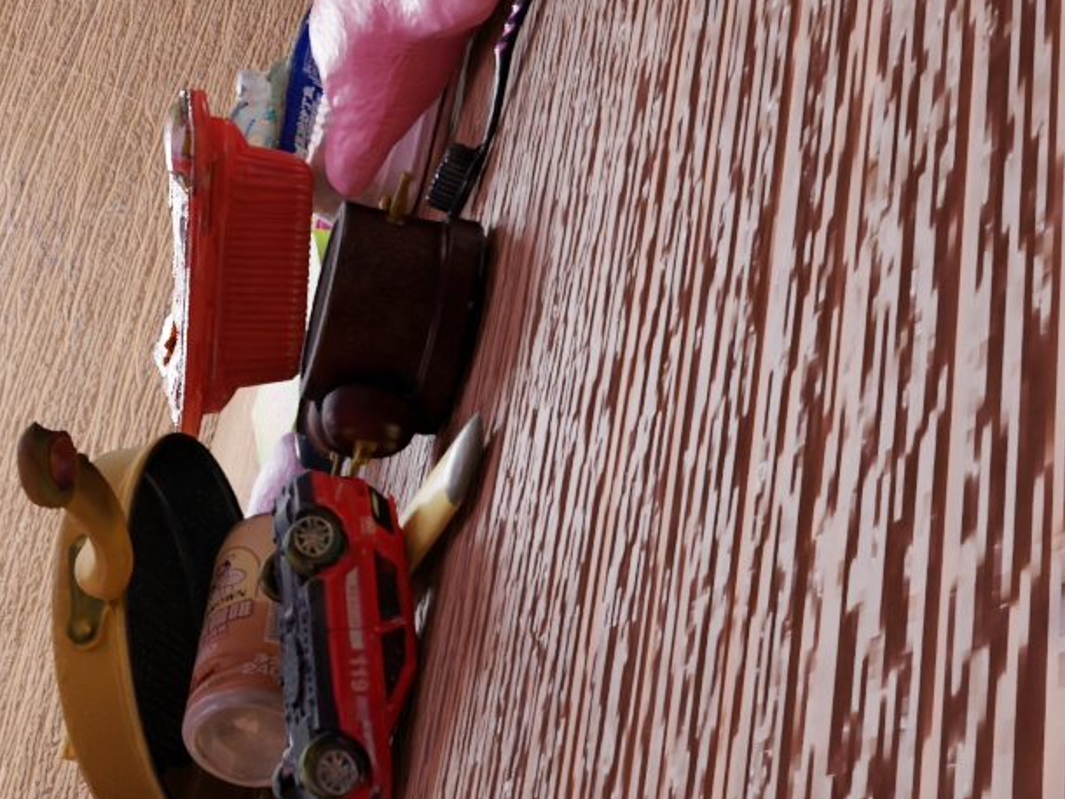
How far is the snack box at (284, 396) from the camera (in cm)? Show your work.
Endpoints: (313, 231), (266, 461)
Real size ≈ 14.3 cm
Size in pixels = sqrt((313 - 266)^2 + (461 - 231)^2) = 235 px
Focal length ≈ 1600 px
Distance from the camera = focal length * real size / size in pixels = 1600 * 14.3 / 235 = 97.4 cm
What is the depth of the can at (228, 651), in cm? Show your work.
Endpoints: (247, 517), (263, 789)
Real size ≈ 11.9 cm
Size in pixels = sqrt((263 - 247)^2 + (789 - 517)^2) = 272 px
Distance from the camera = focal length * real size / size in pixels = 1600 * 11.9 / 272 = 70.0 cm
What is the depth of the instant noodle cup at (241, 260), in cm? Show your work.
Endpoints: (204, 93), (189, 435)
Real size ≈ 18.7 cm
Size in pixels = sqrt((204 - 189)^2 + (435 - 93)^2) = 342 px
Distance from the camera = focal length * real size / size in pixels = 1600 * 18.7 / 342 = 87.5 cm
